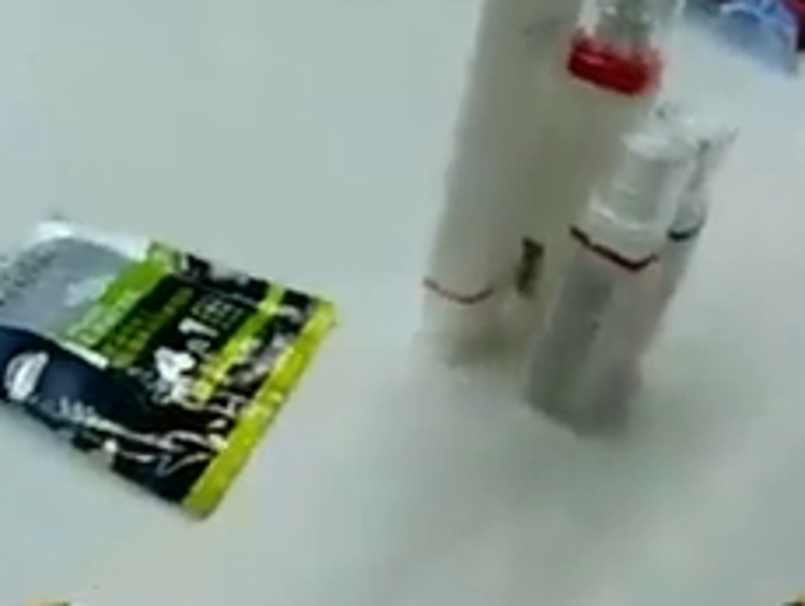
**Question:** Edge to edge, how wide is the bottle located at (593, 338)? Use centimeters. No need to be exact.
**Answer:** The span of the bottle located at (593, 338) from edge to edge is 3 cm.

